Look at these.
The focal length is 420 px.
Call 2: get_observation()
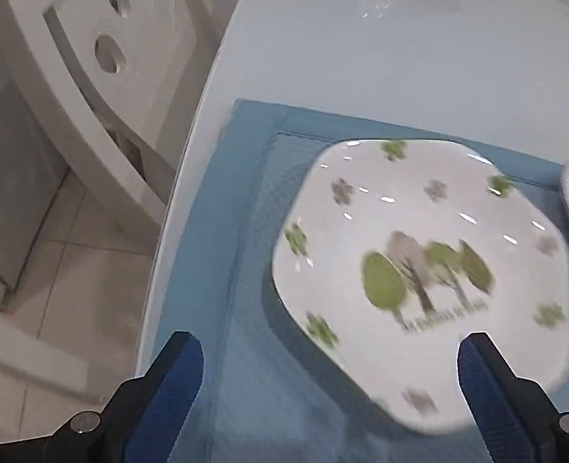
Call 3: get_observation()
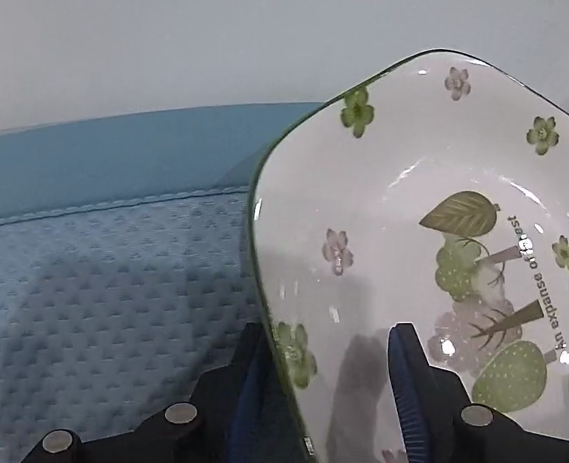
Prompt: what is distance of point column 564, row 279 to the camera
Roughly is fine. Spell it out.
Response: Fourteen centimetres

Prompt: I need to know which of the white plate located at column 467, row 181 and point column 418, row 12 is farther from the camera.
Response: Point column 418, row 12

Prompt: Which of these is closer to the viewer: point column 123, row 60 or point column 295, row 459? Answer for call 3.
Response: Point column 295, row 459

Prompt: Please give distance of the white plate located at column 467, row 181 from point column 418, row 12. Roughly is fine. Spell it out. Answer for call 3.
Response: Fourteen centimetres

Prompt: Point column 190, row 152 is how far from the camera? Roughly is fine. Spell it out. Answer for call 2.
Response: Twenty-nine centimetres

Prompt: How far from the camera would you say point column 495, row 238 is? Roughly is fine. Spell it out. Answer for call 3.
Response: Fourteen centimetres

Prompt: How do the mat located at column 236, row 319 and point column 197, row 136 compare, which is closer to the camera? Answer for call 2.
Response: The mat located at column 236, row 319

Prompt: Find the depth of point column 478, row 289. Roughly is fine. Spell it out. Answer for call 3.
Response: Fourteen centimetres

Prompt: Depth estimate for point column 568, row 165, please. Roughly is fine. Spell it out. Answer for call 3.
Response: Fifteen centimetres

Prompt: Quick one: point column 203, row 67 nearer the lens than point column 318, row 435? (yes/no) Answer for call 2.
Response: No

